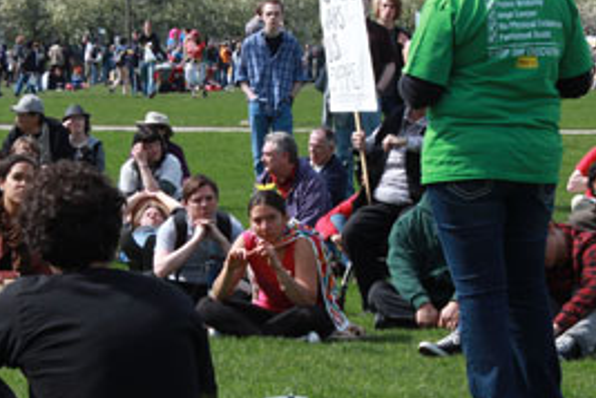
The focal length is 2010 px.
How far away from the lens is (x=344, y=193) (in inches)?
592

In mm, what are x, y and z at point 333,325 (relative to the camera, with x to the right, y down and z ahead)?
(204, 721, 11519)

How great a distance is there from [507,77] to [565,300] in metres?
3.24

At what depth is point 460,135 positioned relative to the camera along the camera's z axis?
7.74m

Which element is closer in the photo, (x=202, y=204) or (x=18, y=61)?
(x=202, y=204)

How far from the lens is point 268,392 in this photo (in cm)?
939

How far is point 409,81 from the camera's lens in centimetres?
767

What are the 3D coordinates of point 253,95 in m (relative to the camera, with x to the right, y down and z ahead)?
(-0.41, -0.94, 18.31)

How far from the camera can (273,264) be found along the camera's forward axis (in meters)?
11.4

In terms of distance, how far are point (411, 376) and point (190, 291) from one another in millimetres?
2710

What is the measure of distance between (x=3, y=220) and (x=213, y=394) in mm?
6521

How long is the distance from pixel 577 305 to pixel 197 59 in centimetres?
4649

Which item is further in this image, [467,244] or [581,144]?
[581,144]

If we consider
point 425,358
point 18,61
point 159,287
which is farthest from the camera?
point 18,61

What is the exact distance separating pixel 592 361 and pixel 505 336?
9.33 ft

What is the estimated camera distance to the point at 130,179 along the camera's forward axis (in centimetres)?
1536

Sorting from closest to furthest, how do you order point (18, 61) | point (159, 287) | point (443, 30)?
point (159, 287) < point (443, 30) < point (18, 61)

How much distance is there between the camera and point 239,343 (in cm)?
1120

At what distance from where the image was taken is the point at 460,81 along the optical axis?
7.74 metres

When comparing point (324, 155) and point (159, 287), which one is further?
point (324, 155)

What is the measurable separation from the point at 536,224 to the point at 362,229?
5052 millimetres

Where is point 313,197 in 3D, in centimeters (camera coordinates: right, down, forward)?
(11, -1, 1455)

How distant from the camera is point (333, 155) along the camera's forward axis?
590 inches
